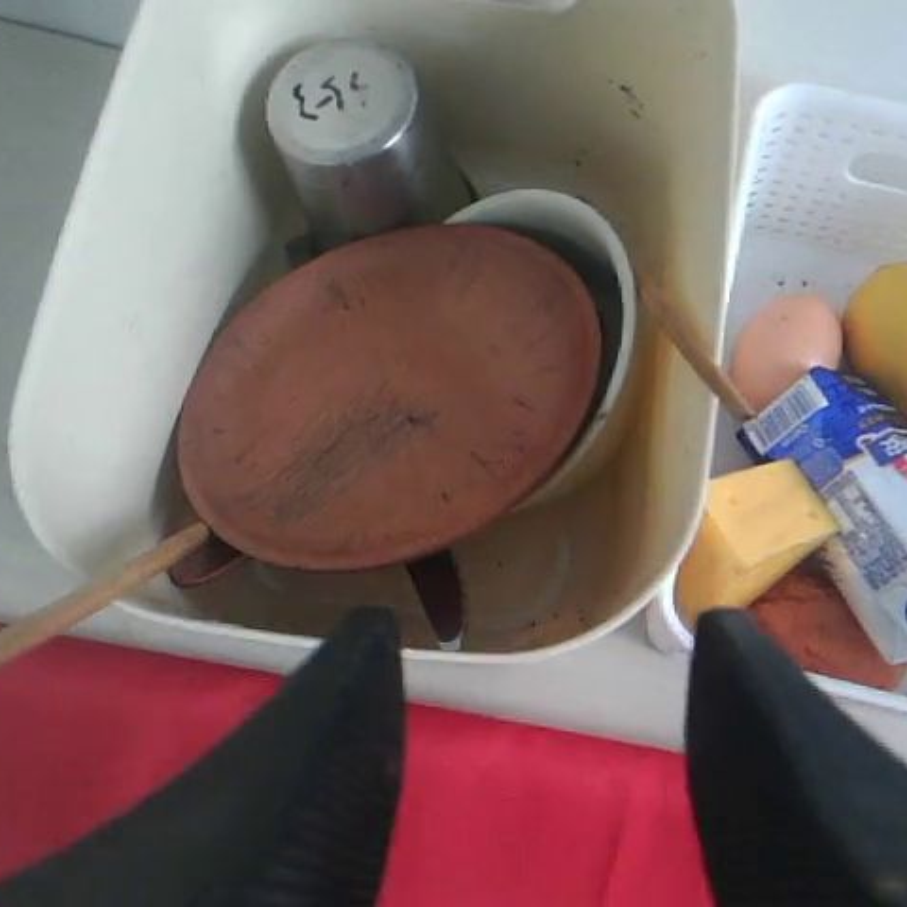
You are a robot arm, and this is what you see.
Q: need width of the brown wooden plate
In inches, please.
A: ~5.7 inches
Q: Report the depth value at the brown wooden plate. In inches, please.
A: ~12.5 inches
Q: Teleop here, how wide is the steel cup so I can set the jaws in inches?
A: ~2.2 inches
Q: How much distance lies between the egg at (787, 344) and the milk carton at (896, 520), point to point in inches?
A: ~3.2 inches
